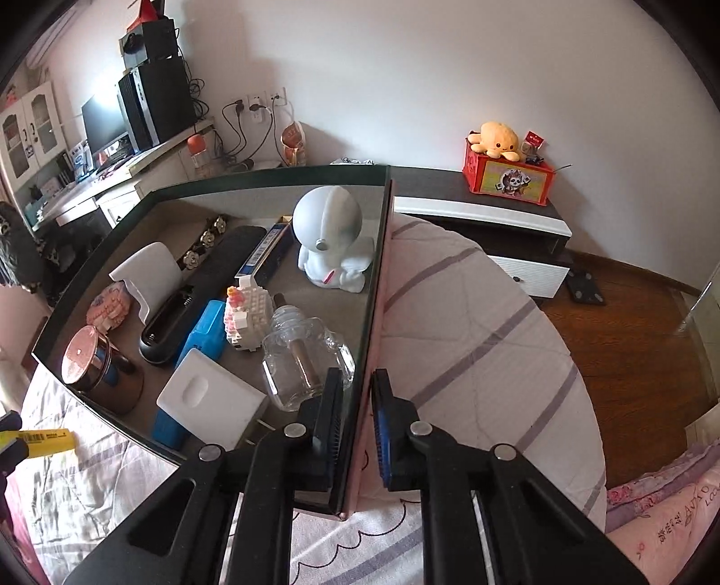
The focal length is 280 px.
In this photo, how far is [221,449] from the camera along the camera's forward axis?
6.7 cm

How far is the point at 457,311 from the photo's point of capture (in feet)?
0.587

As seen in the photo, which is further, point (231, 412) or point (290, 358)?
point (290, 358)

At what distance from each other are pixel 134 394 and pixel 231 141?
1267mm

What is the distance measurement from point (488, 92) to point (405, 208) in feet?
2.066

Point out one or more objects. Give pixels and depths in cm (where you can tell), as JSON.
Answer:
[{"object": "brick toy", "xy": [247, 317], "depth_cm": 14.9}, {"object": "blue case", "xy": [204, 332], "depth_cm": 15.8}, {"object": "copper-lidded tin", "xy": [96, 371]}, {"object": "glass bottle", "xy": [305, 360]}]

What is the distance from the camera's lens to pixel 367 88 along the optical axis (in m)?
0.817

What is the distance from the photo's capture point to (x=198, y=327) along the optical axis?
0.161 metres

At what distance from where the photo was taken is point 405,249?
22.1cm

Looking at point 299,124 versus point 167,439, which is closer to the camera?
point 167,439

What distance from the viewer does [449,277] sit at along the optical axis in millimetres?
198

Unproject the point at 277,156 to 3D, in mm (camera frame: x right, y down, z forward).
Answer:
(-345, -678, 1074)

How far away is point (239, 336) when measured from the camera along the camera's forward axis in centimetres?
15.2

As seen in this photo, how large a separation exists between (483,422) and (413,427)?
7.8 cm

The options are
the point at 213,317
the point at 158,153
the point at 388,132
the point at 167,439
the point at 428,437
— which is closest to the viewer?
the point at 428,437

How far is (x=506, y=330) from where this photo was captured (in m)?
0.166

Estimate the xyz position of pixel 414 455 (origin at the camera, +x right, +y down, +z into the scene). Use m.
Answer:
(0.018, 0.043, 0.072)

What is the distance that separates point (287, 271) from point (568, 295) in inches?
55.11
